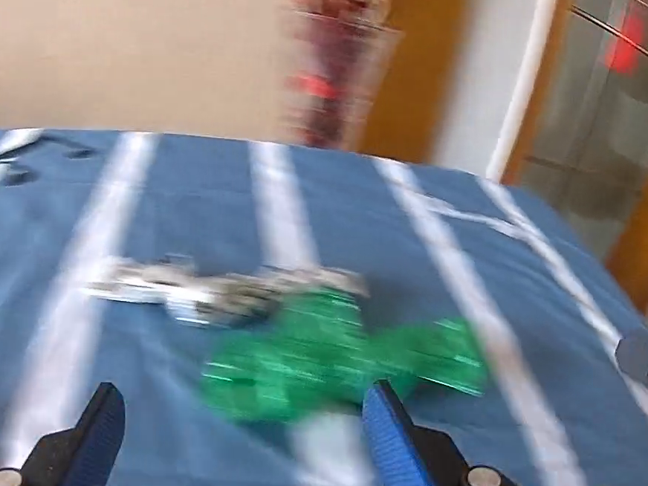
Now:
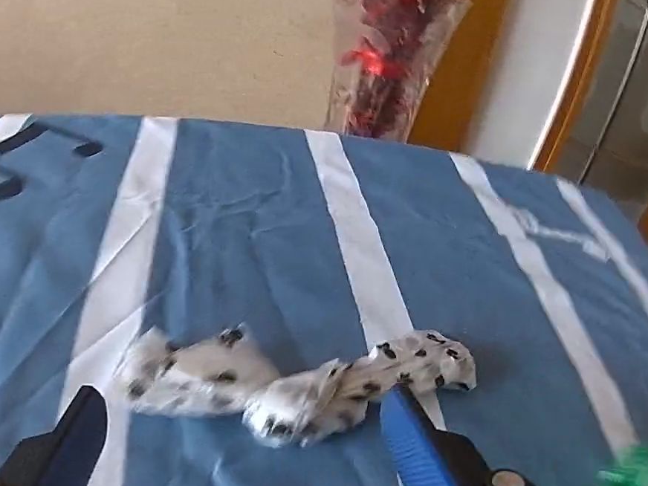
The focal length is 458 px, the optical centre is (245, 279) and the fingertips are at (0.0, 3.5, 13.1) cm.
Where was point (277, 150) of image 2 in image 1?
[230, 155]
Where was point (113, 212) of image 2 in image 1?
[100, 195]
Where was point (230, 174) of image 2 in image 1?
[190, 171]
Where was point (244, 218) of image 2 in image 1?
[199, 200]
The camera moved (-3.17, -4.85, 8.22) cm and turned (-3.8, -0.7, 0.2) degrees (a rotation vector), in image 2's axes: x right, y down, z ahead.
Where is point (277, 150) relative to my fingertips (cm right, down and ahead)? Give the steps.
Match in image 1: (230, 155)
Lens distortion: small
With the camera's turn undone = (230, 155) rotated by (3.8, 0.7, -0.2) degrees = (235, 122)
Disparity in x = 235 - 277 = -42 px
Pixels from centre = 235 - 245 = -10 px
Depth = (focal length · move right - pixels from centre · move ahead) / disparity = (458 · (-3.17) - (-10) · 8.22) / (-42) = (-1451.86 - (-82.2)) / (-42) = -1369.66 / (-42) = 32.6 cm
Right of the camera ≈ 2.4 cm
Down from the camera ≈ -9.5 cm
From the fingertips = (right, down, depth) - fingertips = (2.4, -9.5, 32.6) - (0.0, 3.5, 13.1) = (2.4, -13.0, 19.5) cm
Between the fingers? no
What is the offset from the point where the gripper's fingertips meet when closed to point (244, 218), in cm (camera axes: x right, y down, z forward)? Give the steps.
Match in image 1: (199, 200)
Lens distortion: small
With the camera's turn undone = (199, 200) rotated by (3.8, 0.7, -0.2) degrees = (204, 169)
Disparity in y = 169 - 218 = -49 px
Pixels from centre = 169 - 279 = -110 px
Depth = (focal length · move down - pixels from centre · move ahead) / disparity = (458 · (-4.85) - (-110) · 8.22) / (-49) = (-2221.3 - (-904.2)) / (-49) = -1317.1 / (-49) = 26.9 cm
Right of the camera = (x - centre x) · depth / focal length = (244 - 245) · 26.9 / 458 = -0.1 cm
Down from the camera = (y - centre y) · depth / focal length = (218 - 279) · 26.9 / 458 = -3.6 cm
From the fingertips = (right, down, depth) - fingertips = (-0.1, -3.6, 26.9) - (0.0, 3.5, 13.1) = (-0.1, -7.1, 13.8) cm
Between the fingers? no
